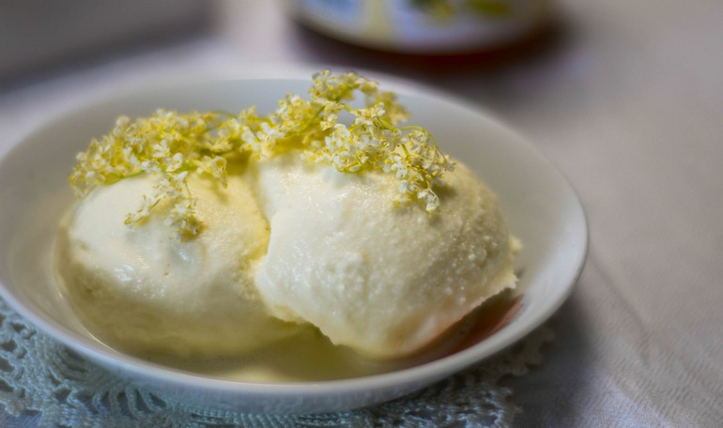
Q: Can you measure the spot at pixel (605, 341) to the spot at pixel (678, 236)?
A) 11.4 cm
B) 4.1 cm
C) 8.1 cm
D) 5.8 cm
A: D
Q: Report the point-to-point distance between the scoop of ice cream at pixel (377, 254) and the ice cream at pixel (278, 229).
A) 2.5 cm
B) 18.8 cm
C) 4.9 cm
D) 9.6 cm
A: A
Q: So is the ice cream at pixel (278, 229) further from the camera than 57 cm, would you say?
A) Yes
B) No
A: B
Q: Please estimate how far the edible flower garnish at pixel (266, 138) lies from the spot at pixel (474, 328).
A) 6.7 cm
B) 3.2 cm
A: A
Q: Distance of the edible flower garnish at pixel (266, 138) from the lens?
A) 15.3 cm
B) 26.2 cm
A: B
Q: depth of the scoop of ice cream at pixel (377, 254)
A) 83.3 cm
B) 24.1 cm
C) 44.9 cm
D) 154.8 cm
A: B
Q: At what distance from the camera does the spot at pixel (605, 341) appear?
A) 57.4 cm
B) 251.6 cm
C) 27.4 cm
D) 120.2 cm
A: C
